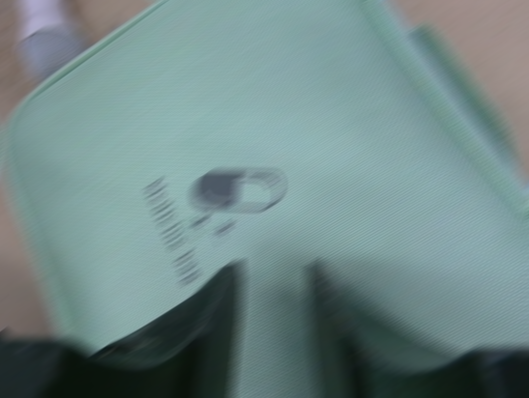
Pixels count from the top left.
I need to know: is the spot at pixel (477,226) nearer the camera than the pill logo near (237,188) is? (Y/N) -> Y.
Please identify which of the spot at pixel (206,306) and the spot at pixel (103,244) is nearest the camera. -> The spot at pixel (206,306).
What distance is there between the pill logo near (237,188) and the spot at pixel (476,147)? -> 3.8in.
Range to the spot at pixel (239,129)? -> 7.3in.
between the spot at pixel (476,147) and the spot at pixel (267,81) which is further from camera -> The spot at pixel (267,81).
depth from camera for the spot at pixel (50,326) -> 12.4in.
